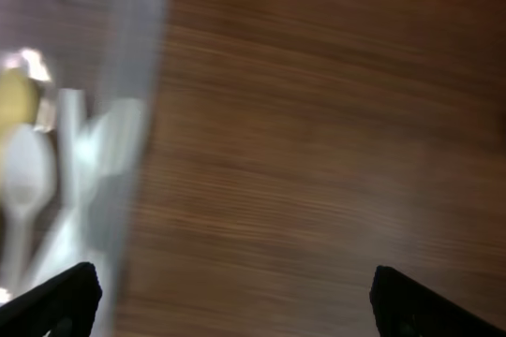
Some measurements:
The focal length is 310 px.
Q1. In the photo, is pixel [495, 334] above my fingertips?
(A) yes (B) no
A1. (B) no

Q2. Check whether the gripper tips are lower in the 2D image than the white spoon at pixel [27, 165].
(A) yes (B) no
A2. (A) yes

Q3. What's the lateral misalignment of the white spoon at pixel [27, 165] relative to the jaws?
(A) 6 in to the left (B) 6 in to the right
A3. (A) 6 in to the left

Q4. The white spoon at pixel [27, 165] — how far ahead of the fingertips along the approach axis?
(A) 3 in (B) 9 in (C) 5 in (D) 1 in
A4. (C) 5 in

